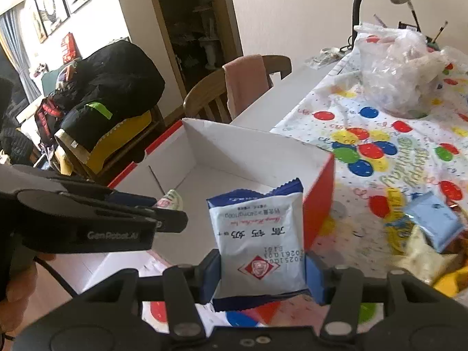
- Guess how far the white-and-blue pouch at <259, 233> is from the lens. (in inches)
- Around 5.4 in
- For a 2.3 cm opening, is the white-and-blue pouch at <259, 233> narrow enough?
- No
